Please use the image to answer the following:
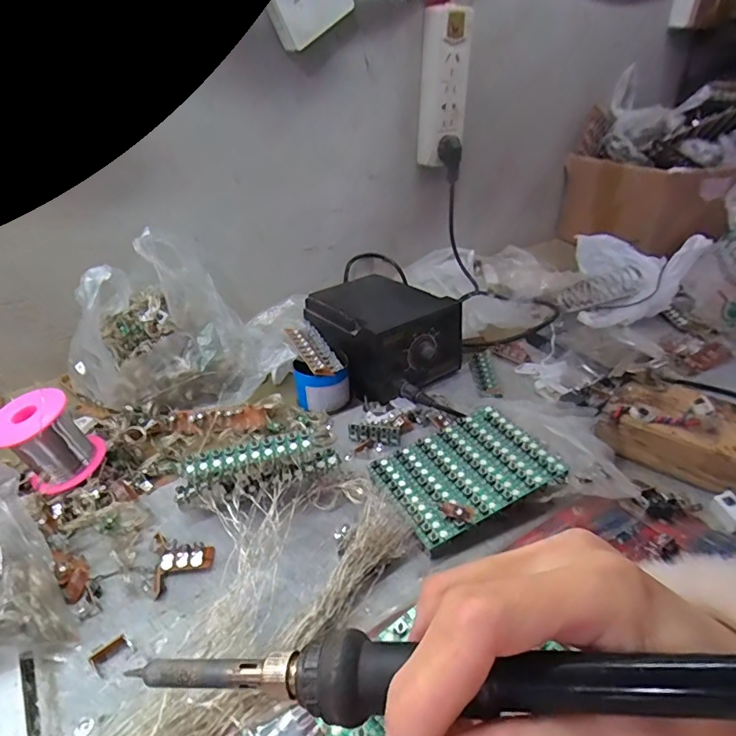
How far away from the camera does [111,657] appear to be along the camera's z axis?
0.30m

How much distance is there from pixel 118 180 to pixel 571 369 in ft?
1.67

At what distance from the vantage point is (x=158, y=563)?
1.136 ft

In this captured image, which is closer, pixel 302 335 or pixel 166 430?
pixel 166 430

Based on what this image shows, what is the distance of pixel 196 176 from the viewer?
1.801 ft

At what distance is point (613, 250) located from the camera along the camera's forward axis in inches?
25.39

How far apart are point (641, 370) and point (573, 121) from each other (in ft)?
1.54

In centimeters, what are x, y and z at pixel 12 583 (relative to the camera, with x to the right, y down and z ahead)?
(-22.9, 13.9, 31.5)

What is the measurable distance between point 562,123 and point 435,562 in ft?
2.21

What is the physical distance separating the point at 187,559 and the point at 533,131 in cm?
73.3

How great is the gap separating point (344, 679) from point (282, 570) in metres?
0.23

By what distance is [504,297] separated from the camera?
0.72m

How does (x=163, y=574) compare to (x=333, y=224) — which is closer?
(x=163, y=574)

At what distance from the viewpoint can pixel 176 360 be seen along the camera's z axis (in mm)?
487

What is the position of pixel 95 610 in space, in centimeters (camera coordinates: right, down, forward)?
(-18.0, 16.0, 32.2)

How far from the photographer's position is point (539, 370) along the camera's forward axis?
533mm

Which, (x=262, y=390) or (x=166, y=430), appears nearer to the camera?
(x=166, y=430)

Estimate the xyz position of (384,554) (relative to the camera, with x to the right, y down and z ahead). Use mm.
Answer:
(12, 129, 342)

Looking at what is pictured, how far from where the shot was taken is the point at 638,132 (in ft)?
2.33

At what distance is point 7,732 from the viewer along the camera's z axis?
0.26 m

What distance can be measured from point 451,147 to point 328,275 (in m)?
0.23

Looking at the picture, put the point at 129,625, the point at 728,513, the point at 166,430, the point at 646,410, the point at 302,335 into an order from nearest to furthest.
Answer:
the point at 129,625 < the point at 728,513 < the point at 646,410 < the point at 166,430 < the point at 302,335

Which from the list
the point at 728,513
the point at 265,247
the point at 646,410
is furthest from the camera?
the point at 265,247
